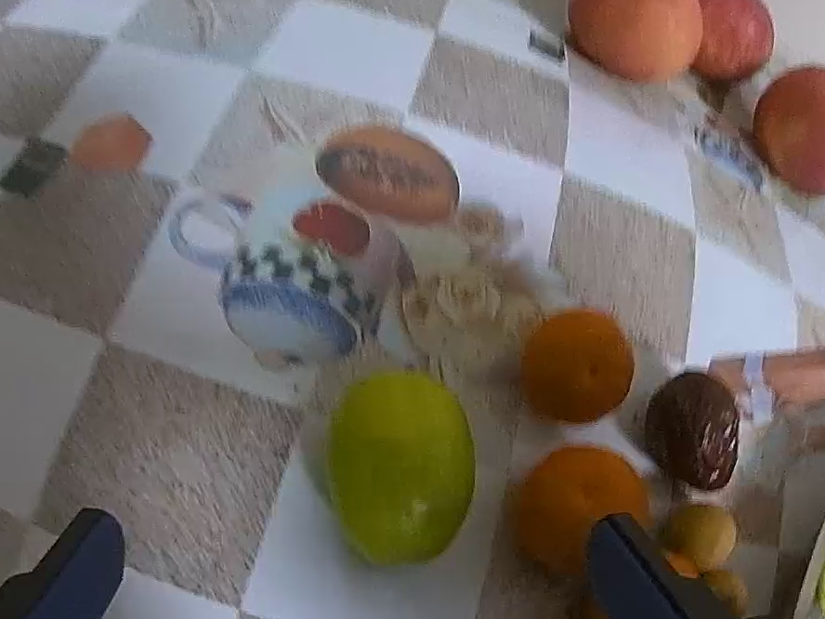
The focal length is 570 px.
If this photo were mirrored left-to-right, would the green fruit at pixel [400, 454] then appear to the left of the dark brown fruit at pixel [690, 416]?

No

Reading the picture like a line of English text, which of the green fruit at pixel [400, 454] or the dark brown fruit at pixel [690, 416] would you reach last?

The dark brown fruit

